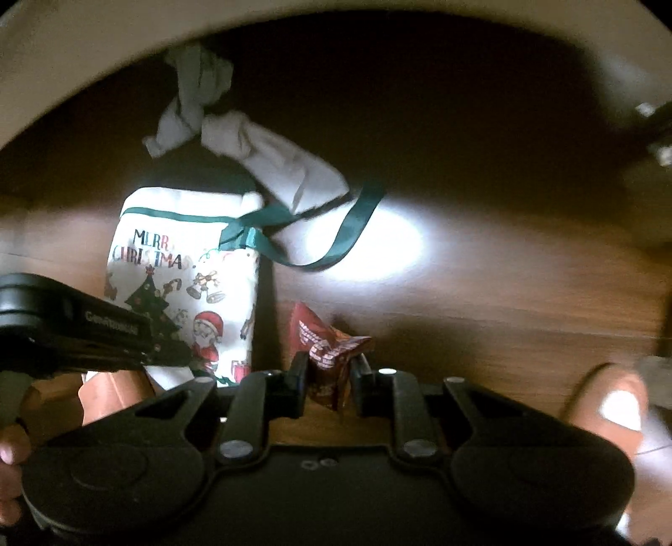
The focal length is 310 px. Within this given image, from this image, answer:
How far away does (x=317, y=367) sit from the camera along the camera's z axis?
13.3 cm

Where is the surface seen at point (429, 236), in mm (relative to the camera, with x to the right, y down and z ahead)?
(80, -41, 243)

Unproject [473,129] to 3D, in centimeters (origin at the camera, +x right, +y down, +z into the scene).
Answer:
(12.5, -13.8, 23.0)

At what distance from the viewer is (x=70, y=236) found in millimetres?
329

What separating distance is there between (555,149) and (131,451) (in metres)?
0.342

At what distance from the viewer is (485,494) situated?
0.133ft

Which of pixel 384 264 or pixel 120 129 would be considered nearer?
pixel 384 264

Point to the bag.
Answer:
[185, 269]

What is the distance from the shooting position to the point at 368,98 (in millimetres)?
246

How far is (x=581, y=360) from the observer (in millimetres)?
219

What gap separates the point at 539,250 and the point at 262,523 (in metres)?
0.275

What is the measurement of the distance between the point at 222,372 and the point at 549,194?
1.075ft

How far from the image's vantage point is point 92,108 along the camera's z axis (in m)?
0.315

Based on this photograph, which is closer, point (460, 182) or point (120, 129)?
point (460, 182)

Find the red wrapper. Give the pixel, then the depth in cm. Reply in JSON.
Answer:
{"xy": [332, 353], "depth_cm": 13.4}

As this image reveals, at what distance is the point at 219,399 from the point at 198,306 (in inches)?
7.25

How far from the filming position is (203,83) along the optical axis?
0.846 feet

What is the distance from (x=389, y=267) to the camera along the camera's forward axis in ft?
0.824
